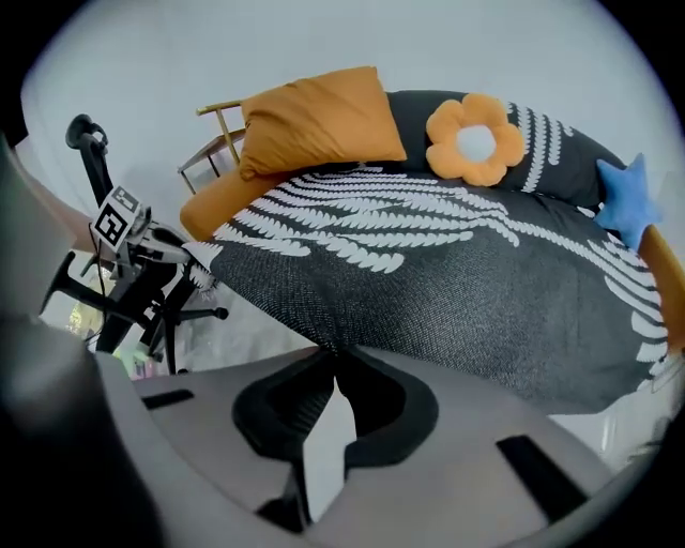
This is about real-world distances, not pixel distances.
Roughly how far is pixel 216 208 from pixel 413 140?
0.648 meters

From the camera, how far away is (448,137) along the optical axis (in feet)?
1.117

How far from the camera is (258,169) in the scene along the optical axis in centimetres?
40.1

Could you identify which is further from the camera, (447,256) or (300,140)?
(300,140)

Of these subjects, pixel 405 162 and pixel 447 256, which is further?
pixel 405 162

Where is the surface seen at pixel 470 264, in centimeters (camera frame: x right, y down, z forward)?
(16.2, -0.8, 17.4)

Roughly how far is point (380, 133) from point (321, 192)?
0.250 metres

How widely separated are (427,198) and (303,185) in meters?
0.389

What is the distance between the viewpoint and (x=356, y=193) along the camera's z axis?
40.1cm

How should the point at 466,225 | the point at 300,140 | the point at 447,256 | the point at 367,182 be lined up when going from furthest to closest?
the point at 367,182
the point at 300,140
the point at 466,225
the point at 447,256

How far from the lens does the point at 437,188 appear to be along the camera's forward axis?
1.188ft

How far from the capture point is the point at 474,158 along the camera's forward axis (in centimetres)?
34.1

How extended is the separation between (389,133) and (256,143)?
39.3 centimetres

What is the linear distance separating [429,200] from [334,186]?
284 millimetres

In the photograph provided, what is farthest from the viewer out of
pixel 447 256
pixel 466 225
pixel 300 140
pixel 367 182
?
pixel 367 182

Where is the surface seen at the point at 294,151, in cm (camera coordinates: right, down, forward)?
(-13.2, -33.0, 37.6)

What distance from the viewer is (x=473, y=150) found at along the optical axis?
32.7 centimetres

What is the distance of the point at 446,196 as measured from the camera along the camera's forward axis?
0.323 metres

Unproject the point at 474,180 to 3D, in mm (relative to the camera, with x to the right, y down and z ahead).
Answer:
(403, -278, 373)

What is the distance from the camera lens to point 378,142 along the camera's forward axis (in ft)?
1.285

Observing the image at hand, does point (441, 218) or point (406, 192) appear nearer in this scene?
point (441, 218)

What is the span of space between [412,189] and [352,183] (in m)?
0.188

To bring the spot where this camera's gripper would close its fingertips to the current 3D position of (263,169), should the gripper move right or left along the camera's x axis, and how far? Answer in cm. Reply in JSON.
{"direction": "left", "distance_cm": 22.8}

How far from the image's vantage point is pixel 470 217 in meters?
0.250

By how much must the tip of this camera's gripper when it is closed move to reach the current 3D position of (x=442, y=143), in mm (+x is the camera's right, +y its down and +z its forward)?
(305, -434, 257)

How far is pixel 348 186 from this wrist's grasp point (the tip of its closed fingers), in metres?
0.458
